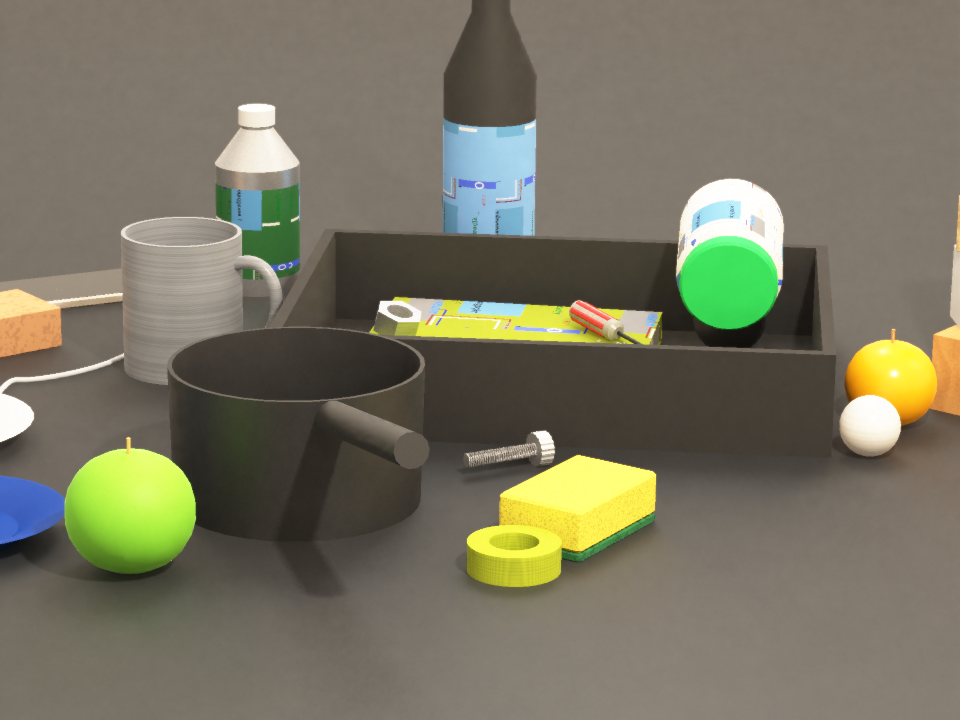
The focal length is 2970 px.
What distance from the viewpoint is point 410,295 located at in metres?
2.38

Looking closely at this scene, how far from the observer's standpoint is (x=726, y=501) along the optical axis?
1.99m

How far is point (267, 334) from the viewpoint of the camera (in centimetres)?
203.4

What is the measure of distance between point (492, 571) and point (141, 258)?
19.48 inches

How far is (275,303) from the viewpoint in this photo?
222.0 cm

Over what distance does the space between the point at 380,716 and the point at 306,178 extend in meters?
1.28

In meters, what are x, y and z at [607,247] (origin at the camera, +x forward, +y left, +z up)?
(2.350, -0.101, 0.089)

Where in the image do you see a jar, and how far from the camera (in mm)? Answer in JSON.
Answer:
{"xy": [730, 254], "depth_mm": 2182}

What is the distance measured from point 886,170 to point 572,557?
3.738 feet

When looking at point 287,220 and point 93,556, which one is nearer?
point 93,556

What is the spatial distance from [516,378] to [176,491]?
0.34 metres

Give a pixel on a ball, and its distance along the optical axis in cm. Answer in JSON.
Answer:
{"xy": [870, 425], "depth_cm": 205.7}

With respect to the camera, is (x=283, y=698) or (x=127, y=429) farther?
(x=127, y=429)

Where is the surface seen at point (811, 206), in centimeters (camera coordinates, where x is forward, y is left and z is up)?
(277.5, -31.0, 14.4)

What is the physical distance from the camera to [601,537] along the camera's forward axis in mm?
1892

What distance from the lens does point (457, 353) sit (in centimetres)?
208.2

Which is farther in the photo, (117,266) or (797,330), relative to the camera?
(117,266)

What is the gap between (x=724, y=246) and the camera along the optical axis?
217.9cm

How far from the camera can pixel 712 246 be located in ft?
7.16
